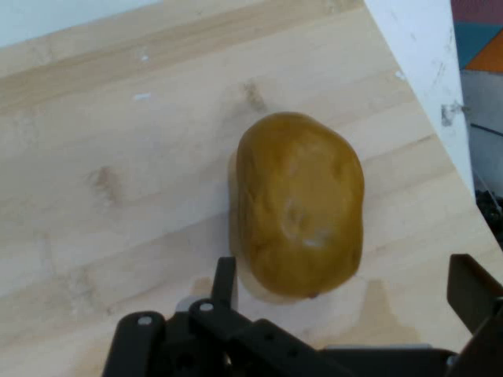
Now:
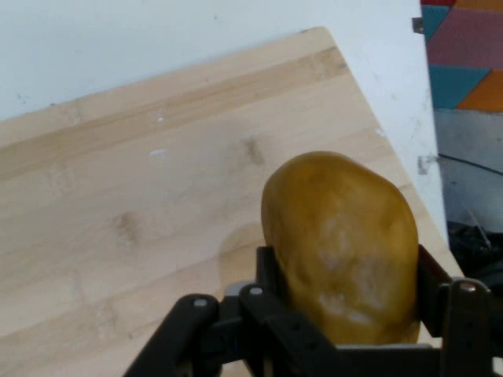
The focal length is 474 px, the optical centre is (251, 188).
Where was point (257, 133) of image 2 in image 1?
[257, 76]
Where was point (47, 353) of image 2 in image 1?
[12, 330]
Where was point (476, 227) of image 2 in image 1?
[487, 192]
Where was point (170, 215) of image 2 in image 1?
[156, 170]
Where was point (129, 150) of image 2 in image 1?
[106, 94]
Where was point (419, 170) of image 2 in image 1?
[443, 121]
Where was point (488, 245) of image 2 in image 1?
[499, 211]
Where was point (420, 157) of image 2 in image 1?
[443, 105]
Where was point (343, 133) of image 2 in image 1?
[358, 76]
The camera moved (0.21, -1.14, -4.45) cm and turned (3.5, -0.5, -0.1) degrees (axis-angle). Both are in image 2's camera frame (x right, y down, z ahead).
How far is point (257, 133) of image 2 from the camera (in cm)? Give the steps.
Match in image 1: (257, 76)
Lens distortion: small
Without the rotation = (257, 76) rotated by (-3.5, 0.5, 0.1) degrees = (261, 106)
Shift in y = 106 − 133 = -27 px
Pixels from centre = 106 − 188 = -82 px
Depth = (focal length × move down − pixels from centre × move ahead) ÷ shift = (474 × (-1.14) − (-82) × (-4.45)) ÷ (-27) = (-540.36 − 364.9) ÷ (-27) = -905.26 ÷ (-27) = 33.5 cm
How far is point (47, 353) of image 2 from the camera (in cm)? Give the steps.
Match in image 1: (12, 330)
Lens distortion: small
Without the rotation = (12, 330) rotated by (-3.5, 0.5, 0.1) degrees = (12, 361)
Shift in x = 12 − 47 = -35 px
Pixels from centre = 12 − 251 = -239 px
Depth = (focal length × move right − pixels from centre × move ahead) ÷ shift = (474 × 0.21 − (-239) × (-4.45)) ÷ (-35) = (99.54 − 1063.55) ÷ (-35) = -964.01 ÷ (-35) = 27.5 cm
